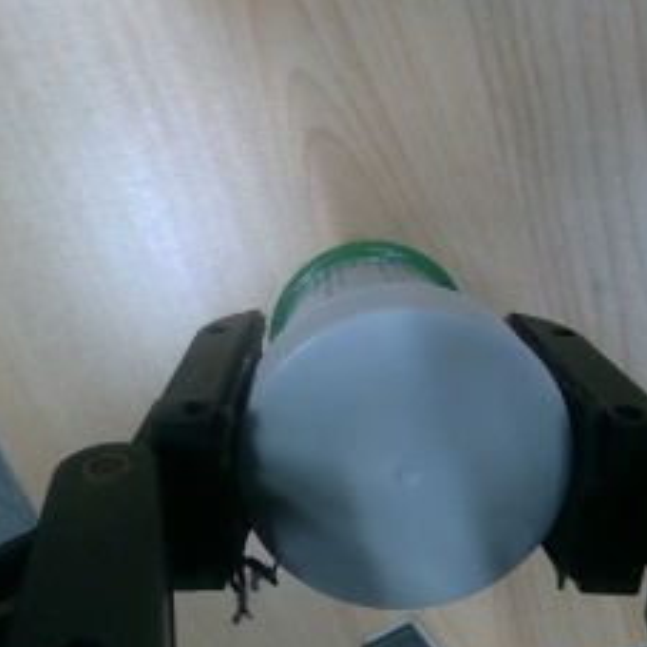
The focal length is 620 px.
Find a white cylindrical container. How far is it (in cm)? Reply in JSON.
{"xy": [403, 451], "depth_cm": 7.7}
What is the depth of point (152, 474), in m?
0.071
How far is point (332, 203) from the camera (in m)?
0.168
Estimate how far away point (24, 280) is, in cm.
17.6
